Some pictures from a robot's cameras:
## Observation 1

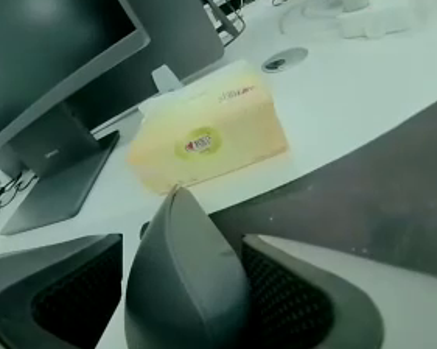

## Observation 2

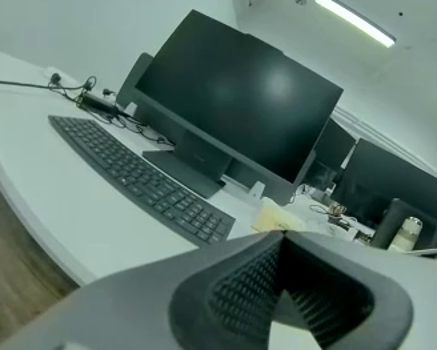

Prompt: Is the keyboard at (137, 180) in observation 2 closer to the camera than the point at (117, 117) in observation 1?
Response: yes

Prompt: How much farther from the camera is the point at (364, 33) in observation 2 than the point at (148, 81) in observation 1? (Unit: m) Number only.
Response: 1.753

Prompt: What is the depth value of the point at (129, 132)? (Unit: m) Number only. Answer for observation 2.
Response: 0.631

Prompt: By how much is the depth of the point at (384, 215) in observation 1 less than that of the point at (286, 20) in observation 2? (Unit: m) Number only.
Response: 2.800

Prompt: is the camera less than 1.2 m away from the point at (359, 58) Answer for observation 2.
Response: no

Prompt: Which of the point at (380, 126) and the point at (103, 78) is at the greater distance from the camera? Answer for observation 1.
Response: point at (103, 78)

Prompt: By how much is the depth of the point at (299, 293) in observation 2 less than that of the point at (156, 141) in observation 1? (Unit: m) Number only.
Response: 0.070

